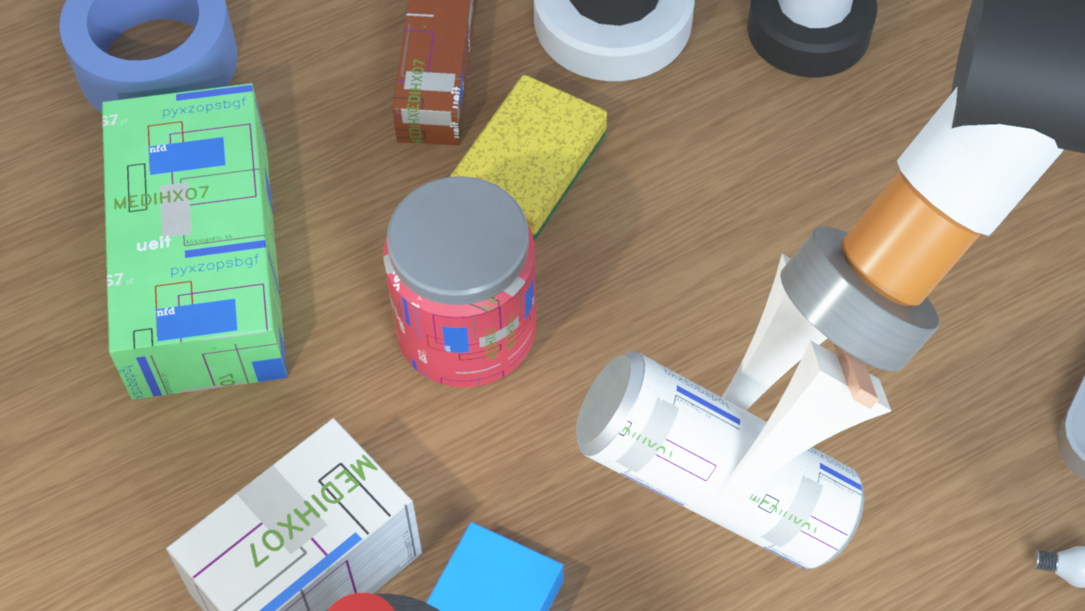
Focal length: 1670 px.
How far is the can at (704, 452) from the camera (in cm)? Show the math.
Real size ≈ 14.0 cm
Opposite edges: (588, 391), (854, 531)
Size in the image = √((854 − 588)² + (531 − 391)²) = 301 px
Distance from the camera = focal length × real size / size in the image = 1670 × 14.0 / 301 = 77.7 cm
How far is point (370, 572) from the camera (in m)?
0.94
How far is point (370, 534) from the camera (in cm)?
90.6
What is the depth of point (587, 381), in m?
1.04
